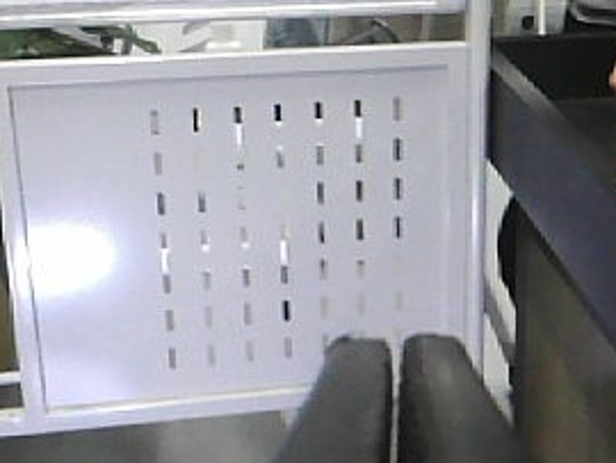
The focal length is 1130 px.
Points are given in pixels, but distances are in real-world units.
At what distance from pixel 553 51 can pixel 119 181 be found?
463 millimetres

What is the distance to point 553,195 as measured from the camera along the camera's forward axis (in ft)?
3.04

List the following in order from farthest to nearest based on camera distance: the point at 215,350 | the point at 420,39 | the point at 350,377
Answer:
the point at 215,350, the point at 420,39, the point at 350,377

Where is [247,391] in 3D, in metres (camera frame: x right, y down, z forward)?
(-0.062, 0.165, 1.200)

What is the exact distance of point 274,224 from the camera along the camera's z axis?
112.9 cm

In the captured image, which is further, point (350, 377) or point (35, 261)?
point (35, 261)

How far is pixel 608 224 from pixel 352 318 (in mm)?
425

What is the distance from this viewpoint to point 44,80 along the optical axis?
104.1 centimetres

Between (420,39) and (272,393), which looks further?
(272,393)

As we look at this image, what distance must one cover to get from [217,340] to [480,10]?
0.43 meters

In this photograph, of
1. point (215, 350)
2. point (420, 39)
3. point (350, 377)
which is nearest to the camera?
point (350, 377)

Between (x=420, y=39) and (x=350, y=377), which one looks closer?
(x=350, y=377)

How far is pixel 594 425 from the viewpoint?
39.40 inches

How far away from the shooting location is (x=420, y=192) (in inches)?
44.46

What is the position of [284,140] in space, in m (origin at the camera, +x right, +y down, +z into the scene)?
(-0.024, -0.088, 1.093)

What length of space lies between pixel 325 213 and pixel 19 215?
0.29 m

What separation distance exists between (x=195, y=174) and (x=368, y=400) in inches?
39.64

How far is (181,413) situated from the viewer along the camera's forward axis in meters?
1.16

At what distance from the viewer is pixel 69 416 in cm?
115.4

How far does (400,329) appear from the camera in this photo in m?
1.19

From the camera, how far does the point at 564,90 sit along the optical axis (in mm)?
1186

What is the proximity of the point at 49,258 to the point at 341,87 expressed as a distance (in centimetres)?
32.6

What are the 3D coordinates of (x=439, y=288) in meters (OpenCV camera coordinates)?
(0.136, 0.060, 1.174)
